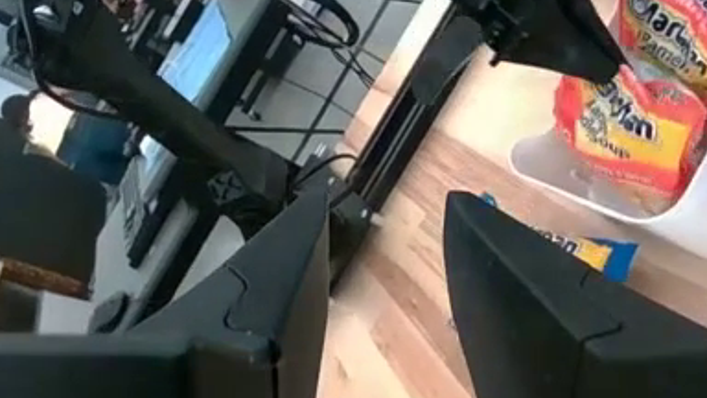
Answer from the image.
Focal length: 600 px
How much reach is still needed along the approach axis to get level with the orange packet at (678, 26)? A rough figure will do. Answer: 24 cm
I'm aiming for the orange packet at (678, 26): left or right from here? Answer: Right
